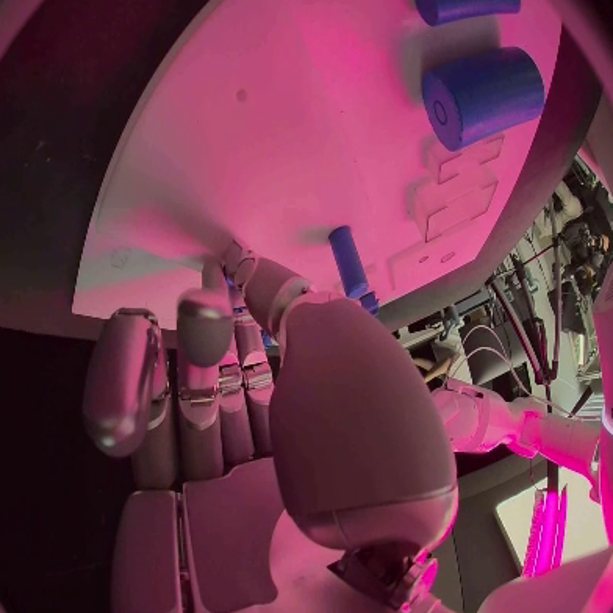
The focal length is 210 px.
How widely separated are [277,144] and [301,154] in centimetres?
1.4

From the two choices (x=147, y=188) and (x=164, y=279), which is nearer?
(x=147, y=188)

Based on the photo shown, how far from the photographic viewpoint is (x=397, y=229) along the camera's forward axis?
0.592 ft

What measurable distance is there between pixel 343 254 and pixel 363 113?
2.72 inches

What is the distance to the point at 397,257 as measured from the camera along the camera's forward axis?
22.4cm

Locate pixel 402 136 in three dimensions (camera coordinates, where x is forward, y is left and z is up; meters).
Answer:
(0.102, -0.056, 0.079)

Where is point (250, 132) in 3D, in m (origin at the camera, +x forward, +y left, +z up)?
(0.081, 0.023, 0.063)

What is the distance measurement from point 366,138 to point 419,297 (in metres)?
0.388

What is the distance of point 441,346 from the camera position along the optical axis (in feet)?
5.343

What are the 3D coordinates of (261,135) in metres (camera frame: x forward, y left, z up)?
(0.084, 0.019, 0.063)

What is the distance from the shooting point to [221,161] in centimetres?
8.7

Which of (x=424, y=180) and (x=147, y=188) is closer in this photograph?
(x=147, y=188)

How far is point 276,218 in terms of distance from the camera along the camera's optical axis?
0.130m

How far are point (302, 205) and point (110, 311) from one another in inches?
7.33

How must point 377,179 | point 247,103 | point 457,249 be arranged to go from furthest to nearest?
point 457,249 → point 377,179 → point 247,103

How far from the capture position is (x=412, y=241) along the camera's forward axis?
0.206 meters

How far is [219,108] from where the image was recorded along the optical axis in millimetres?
67

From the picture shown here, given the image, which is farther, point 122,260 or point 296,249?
point 296,249

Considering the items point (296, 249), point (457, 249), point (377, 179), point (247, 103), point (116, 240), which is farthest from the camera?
point (457, 249)

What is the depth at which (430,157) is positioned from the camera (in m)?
0.114

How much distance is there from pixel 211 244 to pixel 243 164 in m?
0.053

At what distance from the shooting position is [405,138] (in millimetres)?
103

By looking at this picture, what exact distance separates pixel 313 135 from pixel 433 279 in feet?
1.048
